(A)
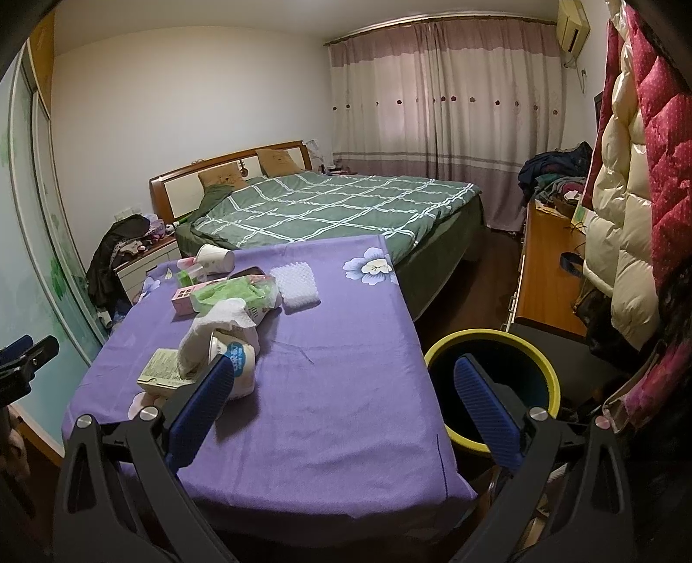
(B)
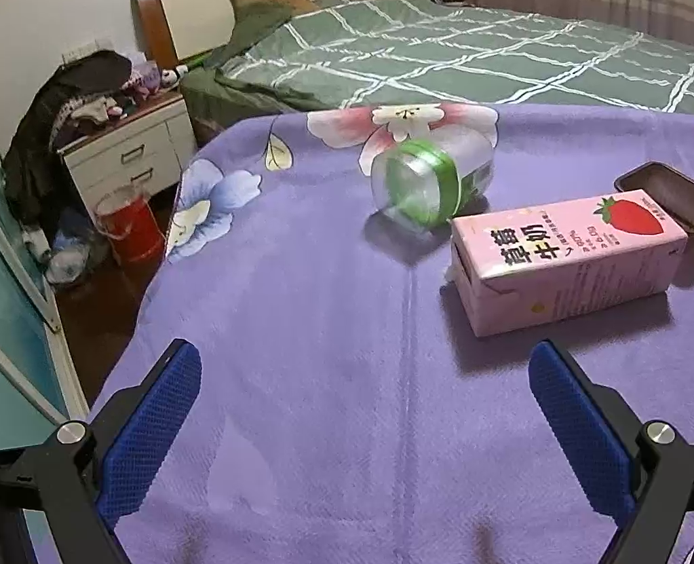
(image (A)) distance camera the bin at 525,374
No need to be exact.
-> 0.4 metres
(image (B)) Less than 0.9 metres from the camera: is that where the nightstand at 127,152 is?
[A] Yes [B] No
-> B
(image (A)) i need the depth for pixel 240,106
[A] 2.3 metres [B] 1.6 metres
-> A
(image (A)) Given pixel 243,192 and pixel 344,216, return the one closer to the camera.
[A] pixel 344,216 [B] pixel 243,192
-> A
